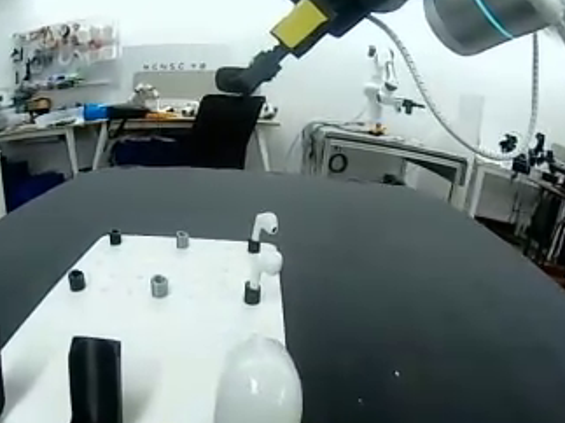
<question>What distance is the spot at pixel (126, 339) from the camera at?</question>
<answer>Approx. 0.178 meters</answer>
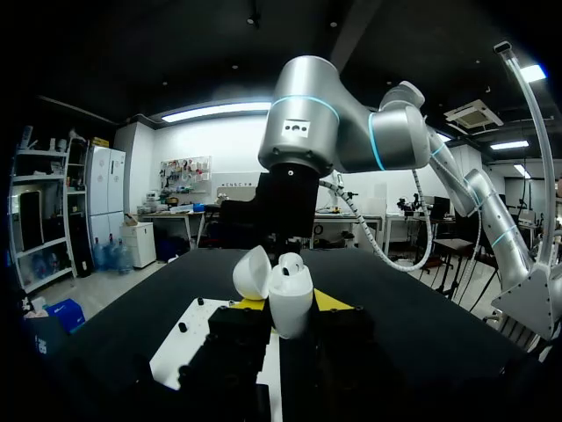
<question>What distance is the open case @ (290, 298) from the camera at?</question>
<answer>Approx. 0.098 meters</answer>
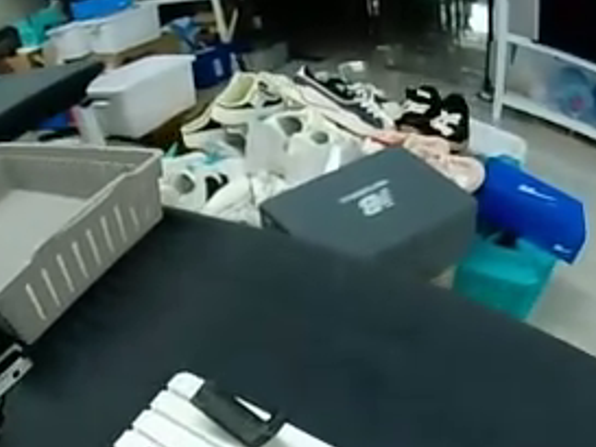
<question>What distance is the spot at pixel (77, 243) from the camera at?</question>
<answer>Approx. 0.390 meters</answer>
